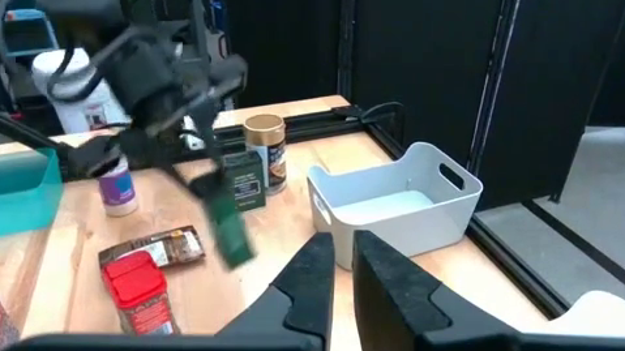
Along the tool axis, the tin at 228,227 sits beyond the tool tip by twenty-five centimetres.
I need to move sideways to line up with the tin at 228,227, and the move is eight centimetres left.
